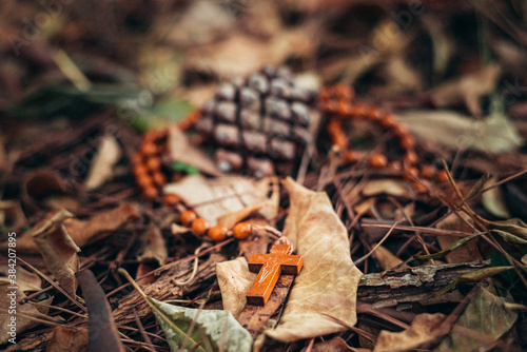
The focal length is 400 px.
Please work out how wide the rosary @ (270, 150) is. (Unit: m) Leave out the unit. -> 0.156
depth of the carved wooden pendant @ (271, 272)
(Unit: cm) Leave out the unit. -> 14.9
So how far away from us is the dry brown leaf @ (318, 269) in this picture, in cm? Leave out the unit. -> 15.2
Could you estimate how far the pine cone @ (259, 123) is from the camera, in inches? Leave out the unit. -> 9.0
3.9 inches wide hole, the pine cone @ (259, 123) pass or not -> yep
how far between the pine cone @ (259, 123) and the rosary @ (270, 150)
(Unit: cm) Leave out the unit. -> 1.7
